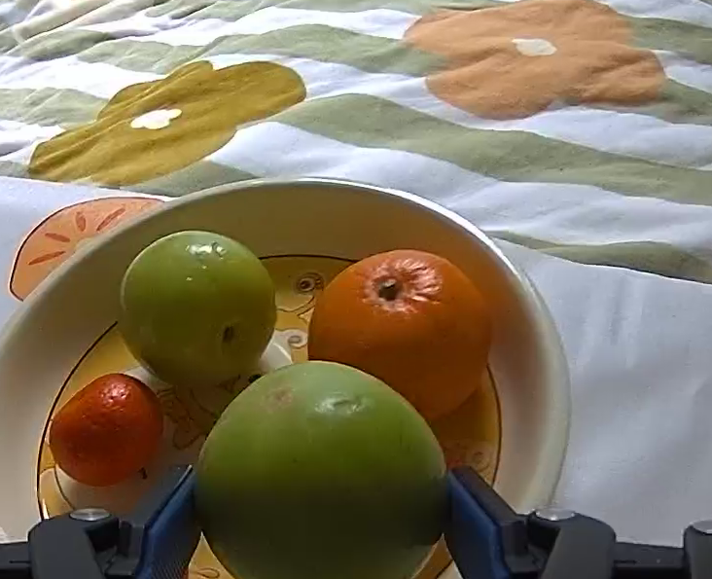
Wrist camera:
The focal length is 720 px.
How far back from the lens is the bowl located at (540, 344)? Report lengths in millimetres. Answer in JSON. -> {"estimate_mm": 220}
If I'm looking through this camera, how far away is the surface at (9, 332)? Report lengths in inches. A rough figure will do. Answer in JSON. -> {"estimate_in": 10}
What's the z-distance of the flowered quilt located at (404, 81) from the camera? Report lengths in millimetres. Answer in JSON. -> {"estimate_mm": 726}
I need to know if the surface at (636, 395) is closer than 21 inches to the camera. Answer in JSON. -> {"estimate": true}
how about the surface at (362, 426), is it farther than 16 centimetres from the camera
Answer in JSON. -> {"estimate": false}
